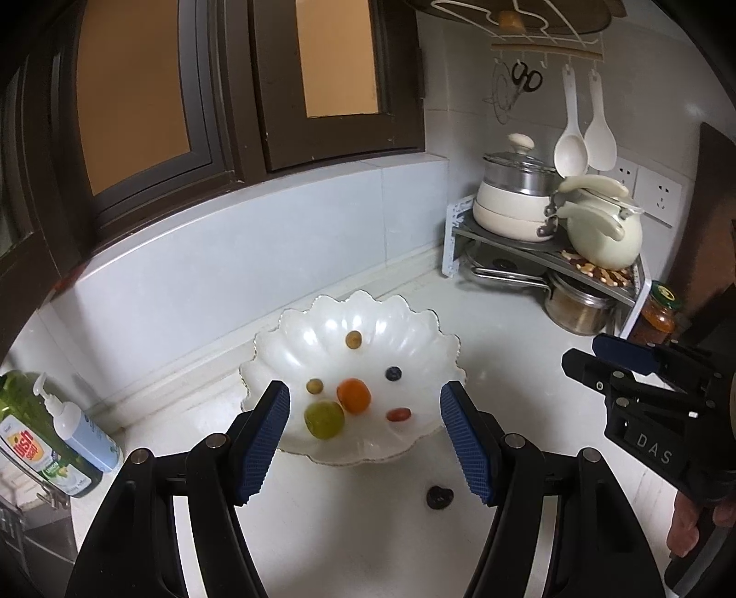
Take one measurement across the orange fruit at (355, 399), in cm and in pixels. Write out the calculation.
Physical span ≈ 4.8 cm
Edges: (345, 379), (362, 413)
Apparent span = √((362 - 345)² + (413 - 379)²) = 38 px
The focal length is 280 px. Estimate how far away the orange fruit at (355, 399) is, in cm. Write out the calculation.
Depth = focal length × physical span / apparent span = 280 × 4.8 / 38 = 35.4 cm
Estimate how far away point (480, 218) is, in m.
0.477
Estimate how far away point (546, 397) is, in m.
0.340
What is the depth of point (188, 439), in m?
0.323
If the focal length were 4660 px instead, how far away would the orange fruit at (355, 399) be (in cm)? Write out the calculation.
Depth = focal length × physical span / apparent span = 4660 × 4.8 / 38 = 588.6 cm
